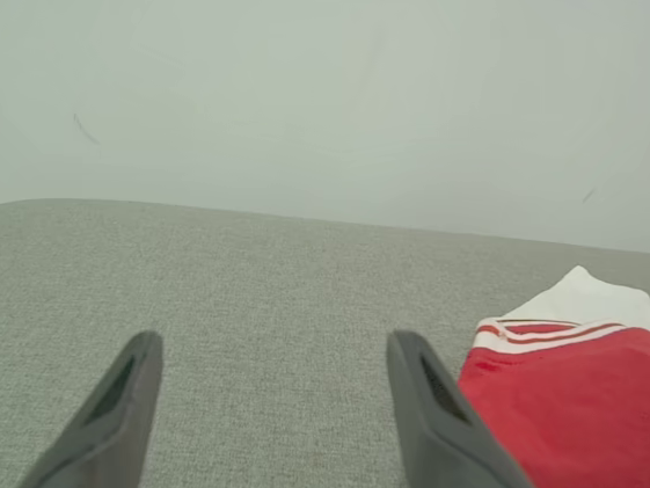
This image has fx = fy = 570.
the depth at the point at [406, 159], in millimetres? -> approximately 607 mm
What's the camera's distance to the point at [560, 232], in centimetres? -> approximately 64.5 cm
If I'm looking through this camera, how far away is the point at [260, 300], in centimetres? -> approximately 31.4 cm
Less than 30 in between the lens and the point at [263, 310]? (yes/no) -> yes
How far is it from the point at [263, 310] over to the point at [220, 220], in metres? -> approximately 0.139 m
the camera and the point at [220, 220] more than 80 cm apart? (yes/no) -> no
